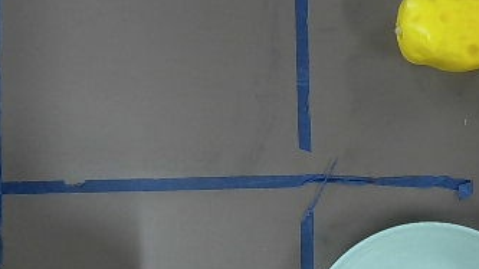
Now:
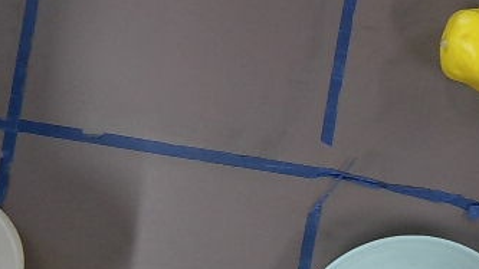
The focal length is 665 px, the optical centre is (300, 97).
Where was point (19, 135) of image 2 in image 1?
[4, 198]
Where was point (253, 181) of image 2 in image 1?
[241, 201]
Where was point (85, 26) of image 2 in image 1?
[50, 80]
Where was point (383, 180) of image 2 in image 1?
[368, 176]
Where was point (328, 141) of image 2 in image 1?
[307, 147]
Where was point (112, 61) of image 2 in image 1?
[82, 109]
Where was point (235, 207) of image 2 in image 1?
[227, 230]
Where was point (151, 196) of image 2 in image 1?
[144, 234]
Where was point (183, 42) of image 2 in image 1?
[147, 77]
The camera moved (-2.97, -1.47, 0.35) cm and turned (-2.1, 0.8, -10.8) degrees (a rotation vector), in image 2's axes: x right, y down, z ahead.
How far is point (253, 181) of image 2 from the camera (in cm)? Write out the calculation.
Match in image 1: (241, 201)
Lens distortion: small
With the camera's turn undone = (241, 201) rotated by (2.1, -0.8, 10.8) degrees = (216, 163)
Parallax in x = 216 - 253 = -37 px
Pixels from centre = 216 - 300 = -84 px
Depth = (focal length · move right - pixels from centre · move ahead) / parallax = (665 · (-2.97) - (-84) · 0.35) / (-37) = (-1975.05 - (-29.4)) / (-37) = -1945.65 / (-37) = 52.6 cm
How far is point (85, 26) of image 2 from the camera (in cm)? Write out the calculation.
Match in image 1: (50, 80)
Lens distortion: small
With the camera's turn undone = (50, 80) rotated by (2.1, -0.8, 10.8) degrees = (49, 8)
Parallax in x = 49 - 85 = -36 px
Pixels from centre = 49 - 300 = -251 px
Depth = (focal length · move right - pixels from centre · move ahead) / parallax = (665 · (-2.97) - (-251) · 0.35) / (-36) = (-1975.05 - (-87.85)) / (-36) = -1887.2 / (-36) = 52.4 cm
